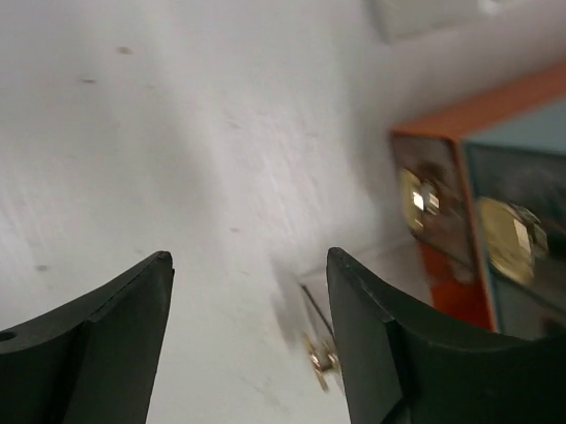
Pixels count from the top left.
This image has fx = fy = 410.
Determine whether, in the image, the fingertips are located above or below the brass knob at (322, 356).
Above
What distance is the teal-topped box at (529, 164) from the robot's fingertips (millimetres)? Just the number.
123
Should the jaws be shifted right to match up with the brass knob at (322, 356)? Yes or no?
Yes
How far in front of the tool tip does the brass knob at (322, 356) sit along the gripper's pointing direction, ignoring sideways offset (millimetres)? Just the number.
31
